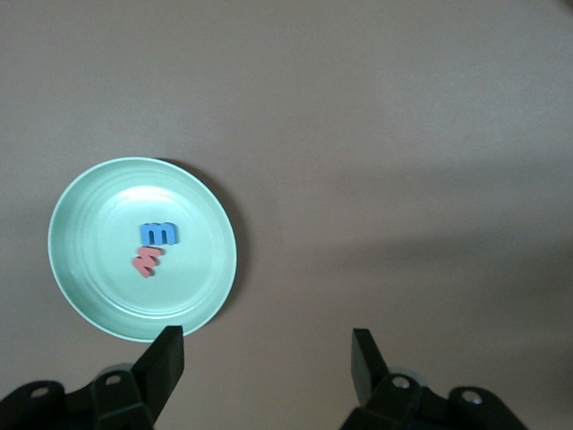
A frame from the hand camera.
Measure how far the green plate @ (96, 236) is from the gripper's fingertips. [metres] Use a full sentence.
The separation between the fingertips and the green plate @ (96, 236) measures 0.302 m.
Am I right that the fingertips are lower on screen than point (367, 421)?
No.
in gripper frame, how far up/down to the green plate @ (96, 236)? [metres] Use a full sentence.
The up/down move of the end effector in its own frame that lines it up with the green plate @ (96, 236) is 0.023 m up.
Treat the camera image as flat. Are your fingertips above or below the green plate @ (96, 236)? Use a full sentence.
The fingertips appear below the green plate @ (96, 236) in the camera image.
